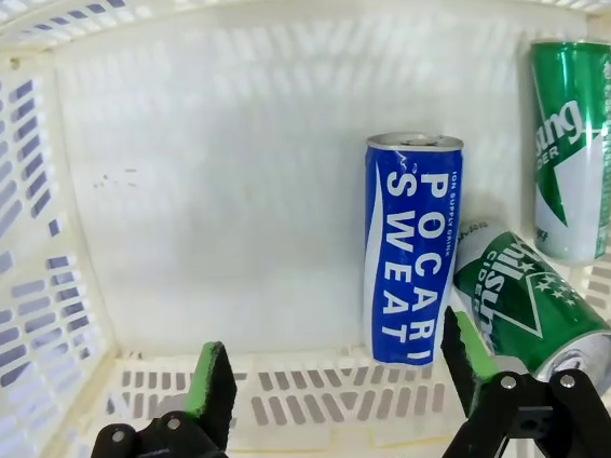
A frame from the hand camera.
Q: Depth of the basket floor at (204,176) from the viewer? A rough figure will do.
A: about 23 cm
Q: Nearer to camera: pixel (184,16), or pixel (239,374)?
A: pixel (184,16)
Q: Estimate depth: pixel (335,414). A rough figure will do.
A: about 22 cm
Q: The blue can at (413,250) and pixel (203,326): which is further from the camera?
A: pixel (203,326)
